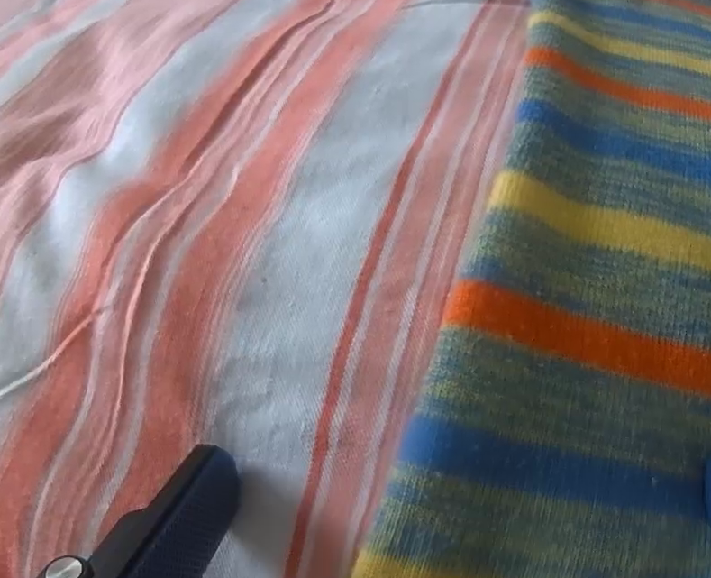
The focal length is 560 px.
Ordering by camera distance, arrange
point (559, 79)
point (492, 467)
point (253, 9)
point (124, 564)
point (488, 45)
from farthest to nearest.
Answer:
point (253, 9) → point (488, 45) → point (559, 79) → point (492, 467) → point (124, 564)

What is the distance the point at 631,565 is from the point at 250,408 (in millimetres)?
79

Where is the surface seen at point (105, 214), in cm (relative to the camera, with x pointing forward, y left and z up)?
(14.9, 7.3, 2.1)

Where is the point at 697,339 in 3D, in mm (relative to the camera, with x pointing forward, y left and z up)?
(98, -69, -10)

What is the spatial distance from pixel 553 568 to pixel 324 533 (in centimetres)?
4.2

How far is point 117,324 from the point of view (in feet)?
0.421

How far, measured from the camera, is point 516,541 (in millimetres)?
87

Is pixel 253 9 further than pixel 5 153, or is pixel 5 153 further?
pixel 253 9

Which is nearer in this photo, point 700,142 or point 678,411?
point 678,411

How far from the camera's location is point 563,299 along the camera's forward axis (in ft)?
0.352

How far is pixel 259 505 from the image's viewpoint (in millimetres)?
102

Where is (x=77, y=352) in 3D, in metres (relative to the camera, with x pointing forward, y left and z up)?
(0.127, 0.070, -0.015)

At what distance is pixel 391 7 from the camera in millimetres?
196

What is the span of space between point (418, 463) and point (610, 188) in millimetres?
78

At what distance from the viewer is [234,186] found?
0.146 metres

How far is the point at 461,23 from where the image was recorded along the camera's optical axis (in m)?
0.181

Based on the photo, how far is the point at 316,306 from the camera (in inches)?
4.74

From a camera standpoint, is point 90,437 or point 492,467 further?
point 90,437

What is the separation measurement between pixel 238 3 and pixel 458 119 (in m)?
0.136

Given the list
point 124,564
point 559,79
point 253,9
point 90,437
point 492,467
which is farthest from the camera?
point 253,9

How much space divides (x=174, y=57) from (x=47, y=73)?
0.246ft

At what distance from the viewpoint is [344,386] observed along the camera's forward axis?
0.110 m

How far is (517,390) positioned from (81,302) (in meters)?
0.109
